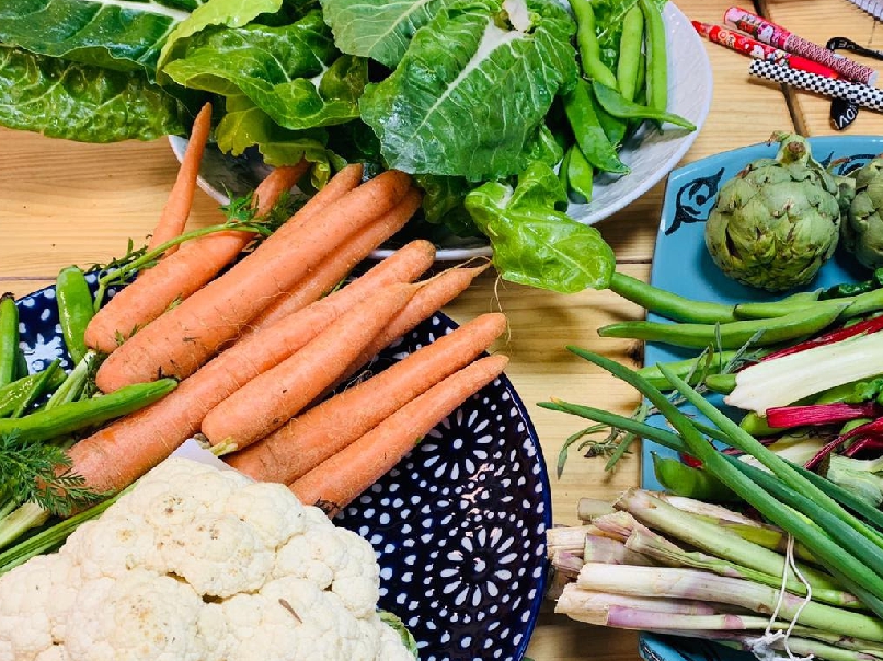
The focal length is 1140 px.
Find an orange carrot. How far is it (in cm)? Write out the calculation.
Location: (245, 290)
Edges: (102, 390), (405, 174)
Size in the image = √((405 − 102)² + (390 − 174)²) = 372 px
True size ≈ 19.7 cm
Depth = focal length × true size ÷ size in the image = 1140 × 19.7 ÷ 372 = 60.4 cm
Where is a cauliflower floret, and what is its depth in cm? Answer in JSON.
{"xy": [188, 637], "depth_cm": 43.0}
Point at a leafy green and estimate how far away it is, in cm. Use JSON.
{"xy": [36, 88], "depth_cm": 68.2}
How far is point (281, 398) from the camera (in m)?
0.577
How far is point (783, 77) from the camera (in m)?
0.799
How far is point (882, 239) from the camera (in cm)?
62.4
